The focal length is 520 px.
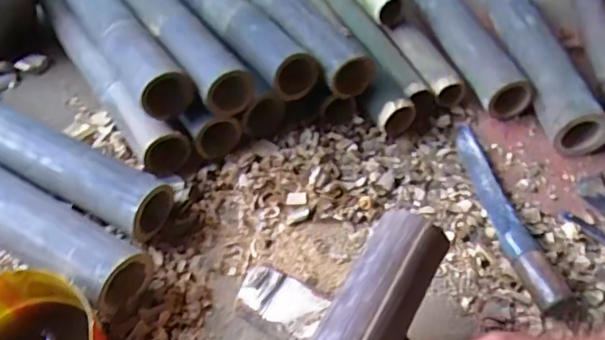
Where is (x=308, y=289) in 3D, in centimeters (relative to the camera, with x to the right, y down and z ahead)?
(0.7, 12.8, 55.8)

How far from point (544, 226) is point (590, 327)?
0.130 metres

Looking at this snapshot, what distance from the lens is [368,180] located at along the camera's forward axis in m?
0.701

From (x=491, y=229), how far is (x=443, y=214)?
0.199ft

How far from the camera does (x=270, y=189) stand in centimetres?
70.9

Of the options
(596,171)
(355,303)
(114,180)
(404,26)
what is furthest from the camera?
(404,26)

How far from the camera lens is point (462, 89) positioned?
2.534ft

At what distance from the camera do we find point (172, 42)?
2.473 ft

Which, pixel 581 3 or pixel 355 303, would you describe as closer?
pixel 355 303

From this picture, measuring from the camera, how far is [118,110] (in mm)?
734

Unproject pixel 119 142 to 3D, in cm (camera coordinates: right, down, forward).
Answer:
(-26.0, -4.0, 74.2)

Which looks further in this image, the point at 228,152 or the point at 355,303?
the point at 228,152

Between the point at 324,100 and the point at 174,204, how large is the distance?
0.820 ft

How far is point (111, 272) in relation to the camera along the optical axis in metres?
0.549

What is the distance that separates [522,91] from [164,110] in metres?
0.493

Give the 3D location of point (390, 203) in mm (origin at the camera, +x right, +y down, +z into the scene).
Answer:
(116, 43, 685)

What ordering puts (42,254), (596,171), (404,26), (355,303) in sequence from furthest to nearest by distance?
(404,26) → (596,171) → (42,254) → (355,303)

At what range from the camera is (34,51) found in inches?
36.32

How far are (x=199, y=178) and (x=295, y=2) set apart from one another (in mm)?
329

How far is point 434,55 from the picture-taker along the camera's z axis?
2.637ft

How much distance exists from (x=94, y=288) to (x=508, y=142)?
578mm

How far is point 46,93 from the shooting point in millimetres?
872

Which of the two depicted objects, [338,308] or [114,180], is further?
[114,180]
